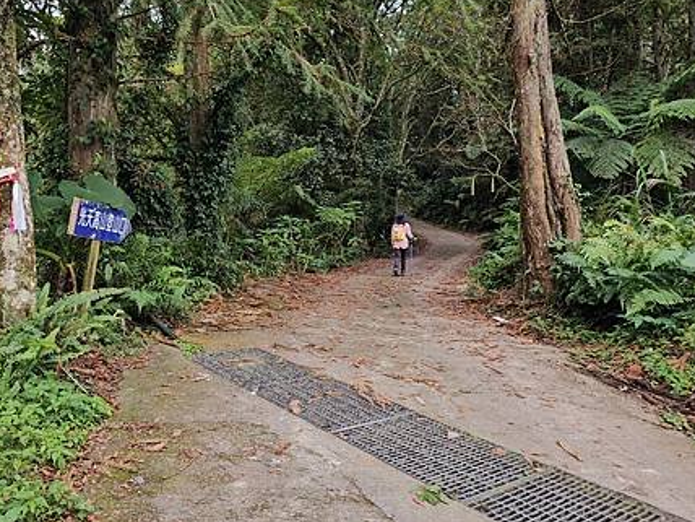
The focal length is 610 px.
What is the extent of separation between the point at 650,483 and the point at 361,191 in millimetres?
12266

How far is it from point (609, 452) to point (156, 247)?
194 inches

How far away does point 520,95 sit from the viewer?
699cm

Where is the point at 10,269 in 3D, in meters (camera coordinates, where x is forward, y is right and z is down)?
(4.09, -2.29, 0.05)

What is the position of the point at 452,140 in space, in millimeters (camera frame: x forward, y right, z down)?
(18178, 3136, -3605)

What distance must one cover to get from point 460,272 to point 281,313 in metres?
5.82

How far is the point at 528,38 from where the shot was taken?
22.8ft

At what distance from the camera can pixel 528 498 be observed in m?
2.97

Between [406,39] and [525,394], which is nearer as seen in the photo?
[525,394]

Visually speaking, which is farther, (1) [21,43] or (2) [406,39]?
(2) [406,39]

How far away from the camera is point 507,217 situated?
11050 mm

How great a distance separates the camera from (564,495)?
3.02 metres

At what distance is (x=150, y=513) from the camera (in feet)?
8.69

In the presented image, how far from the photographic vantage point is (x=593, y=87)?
13146 millimetres

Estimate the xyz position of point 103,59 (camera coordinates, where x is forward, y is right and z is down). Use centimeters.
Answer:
(582, -236, -195)

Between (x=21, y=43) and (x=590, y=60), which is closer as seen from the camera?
(x=21, y=43)

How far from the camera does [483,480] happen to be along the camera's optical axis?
123 inches

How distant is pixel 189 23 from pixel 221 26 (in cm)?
25

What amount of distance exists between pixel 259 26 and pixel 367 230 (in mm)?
10555

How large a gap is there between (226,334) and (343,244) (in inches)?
338

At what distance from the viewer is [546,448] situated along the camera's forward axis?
3583 mm

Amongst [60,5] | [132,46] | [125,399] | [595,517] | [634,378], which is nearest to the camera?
[595,517]

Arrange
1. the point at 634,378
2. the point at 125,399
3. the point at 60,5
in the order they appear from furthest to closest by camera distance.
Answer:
the point at 60,5
the point at 634,378
the point at 125,399
